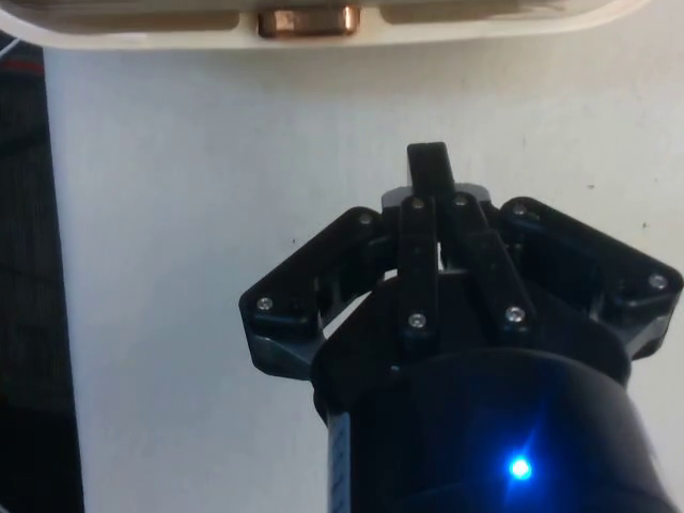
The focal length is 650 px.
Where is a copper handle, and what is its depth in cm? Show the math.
Pixel: (310, 20)
Edges: (257, 25), (359, 20)
Apparent size = √((359 − 257)² + (25 − 20)²) = 102 px
Actual size ≈ 4.4 cm
Depth = focal length × actual size / apparent size = 650 × 4.4 / 102 = 28.0 cm
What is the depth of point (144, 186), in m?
0.467
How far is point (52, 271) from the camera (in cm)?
139.0
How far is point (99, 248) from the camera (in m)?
0.489
